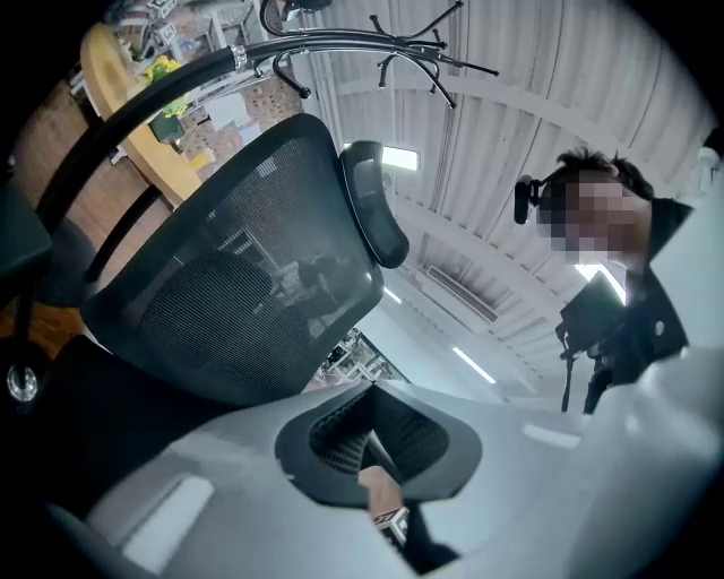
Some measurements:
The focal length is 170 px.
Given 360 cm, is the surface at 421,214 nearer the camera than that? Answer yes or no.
Yes.
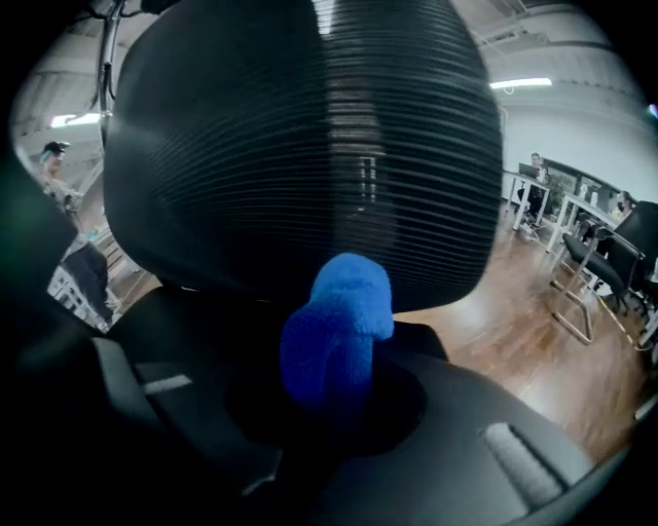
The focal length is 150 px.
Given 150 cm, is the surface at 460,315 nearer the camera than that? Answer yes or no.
Yes.
